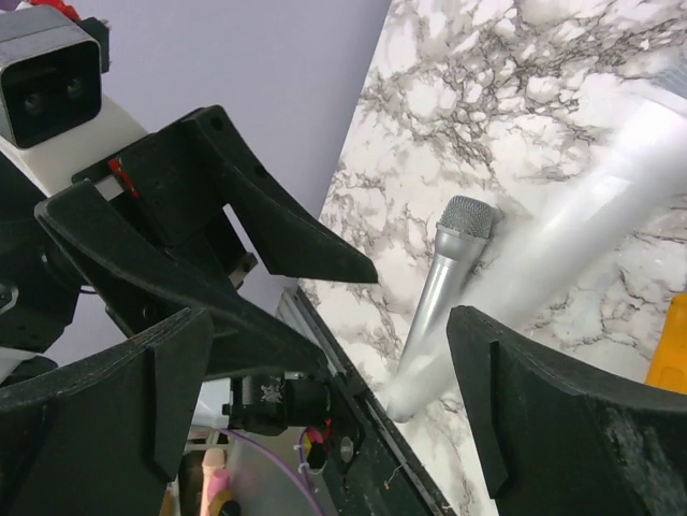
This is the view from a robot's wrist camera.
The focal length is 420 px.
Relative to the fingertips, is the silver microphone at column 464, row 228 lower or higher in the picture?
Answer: Higher.
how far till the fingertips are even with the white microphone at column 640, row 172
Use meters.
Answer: 0.146 m.
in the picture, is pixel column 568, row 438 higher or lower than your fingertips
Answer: Lower.
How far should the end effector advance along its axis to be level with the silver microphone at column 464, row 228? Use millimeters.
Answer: 177 mm.
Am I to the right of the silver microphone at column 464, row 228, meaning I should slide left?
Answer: No.
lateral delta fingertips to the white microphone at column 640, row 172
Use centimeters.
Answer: Right by 20.8 cm.
